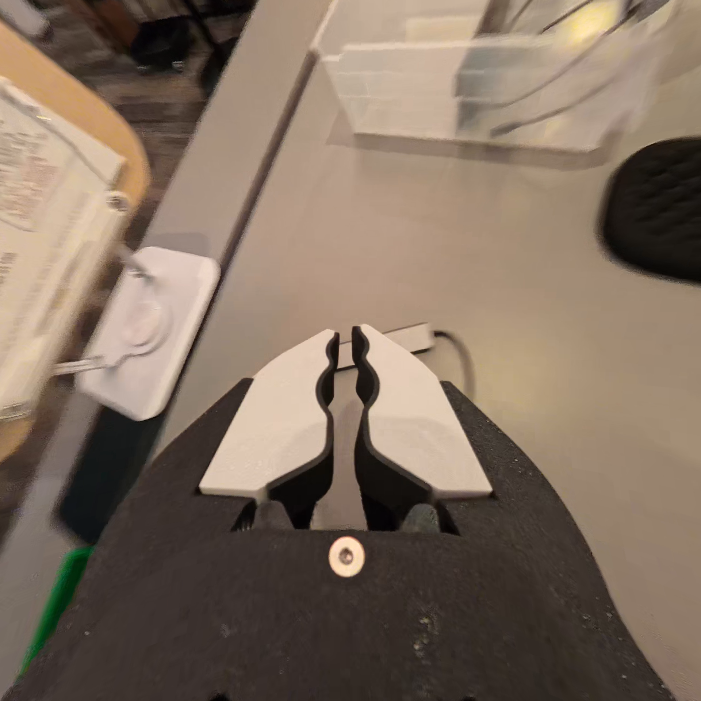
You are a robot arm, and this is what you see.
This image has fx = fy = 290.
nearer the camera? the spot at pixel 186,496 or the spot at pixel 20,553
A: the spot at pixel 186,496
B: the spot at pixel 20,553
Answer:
A
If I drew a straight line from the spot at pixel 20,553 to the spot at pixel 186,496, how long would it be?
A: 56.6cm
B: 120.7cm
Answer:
A
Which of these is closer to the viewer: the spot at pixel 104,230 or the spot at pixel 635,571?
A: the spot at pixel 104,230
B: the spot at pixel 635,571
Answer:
B
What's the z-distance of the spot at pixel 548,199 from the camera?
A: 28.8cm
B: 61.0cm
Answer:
A
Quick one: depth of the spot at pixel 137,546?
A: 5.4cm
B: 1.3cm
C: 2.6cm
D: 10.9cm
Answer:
A
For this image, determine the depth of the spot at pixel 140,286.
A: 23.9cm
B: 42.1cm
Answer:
B
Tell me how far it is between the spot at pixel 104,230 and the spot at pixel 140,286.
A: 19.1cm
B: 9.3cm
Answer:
A
